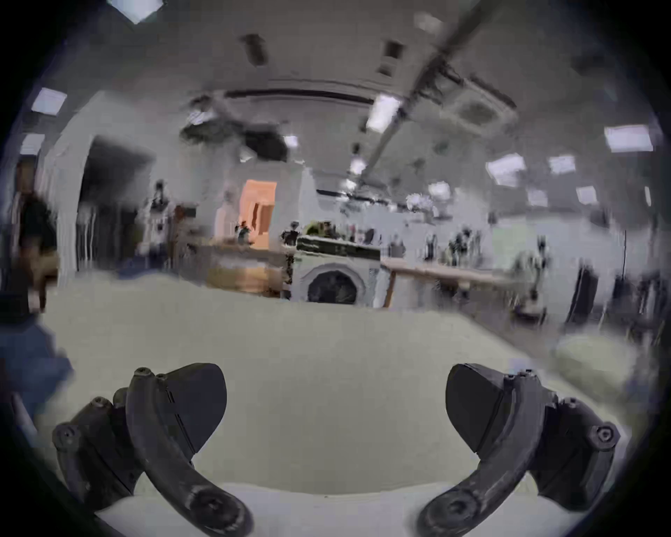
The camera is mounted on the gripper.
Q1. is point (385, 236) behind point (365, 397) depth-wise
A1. yep

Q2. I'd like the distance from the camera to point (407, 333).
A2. Roughly 0.69 meters from the viewpoint.

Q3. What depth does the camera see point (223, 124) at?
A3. Maybe 4.13 meters.

